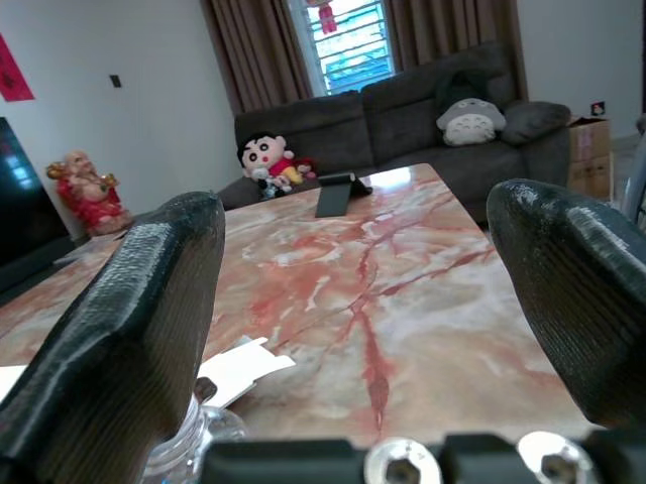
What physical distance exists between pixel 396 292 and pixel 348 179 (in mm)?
359

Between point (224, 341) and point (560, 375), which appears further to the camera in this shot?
point (224, 341)

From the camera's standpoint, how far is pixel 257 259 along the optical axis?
64.3 centimetres

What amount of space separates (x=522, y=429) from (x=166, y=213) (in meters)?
0.26

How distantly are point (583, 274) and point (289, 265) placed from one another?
1.731ft

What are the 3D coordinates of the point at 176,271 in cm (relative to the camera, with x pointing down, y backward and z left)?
(0.5, -6.4, 2.3)

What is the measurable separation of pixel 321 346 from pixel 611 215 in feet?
1.10

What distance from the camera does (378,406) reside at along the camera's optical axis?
0.969 ft

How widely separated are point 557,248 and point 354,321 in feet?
1.13

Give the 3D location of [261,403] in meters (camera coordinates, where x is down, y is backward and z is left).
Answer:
(0.134, -0.331, 0.047)

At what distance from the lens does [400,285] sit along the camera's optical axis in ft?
1.46

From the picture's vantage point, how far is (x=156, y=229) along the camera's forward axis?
6.8 centimetres

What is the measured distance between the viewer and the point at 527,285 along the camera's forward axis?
0.08 metres

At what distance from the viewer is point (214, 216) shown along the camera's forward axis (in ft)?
0.29

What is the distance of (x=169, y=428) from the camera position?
7.2 cm

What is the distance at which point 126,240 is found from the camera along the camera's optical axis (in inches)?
2.62

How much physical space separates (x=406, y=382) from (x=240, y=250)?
458mm

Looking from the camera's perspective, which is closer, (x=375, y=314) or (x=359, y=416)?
(x=359, y=416)

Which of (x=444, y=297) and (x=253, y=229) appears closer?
(x=444, y=297)

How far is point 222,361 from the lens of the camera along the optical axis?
0.34m

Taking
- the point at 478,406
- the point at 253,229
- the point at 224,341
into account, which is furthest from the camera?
the point at 253,229

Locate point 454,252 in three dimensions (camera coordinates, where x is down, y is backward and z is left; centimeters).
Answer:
(1.7, -48.1, -15.9)

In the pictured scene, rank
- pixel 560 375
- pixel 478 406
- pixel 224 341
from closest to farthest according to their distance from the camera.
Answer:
pixel 560 375 < pixel 478 406 < pixel 224 341
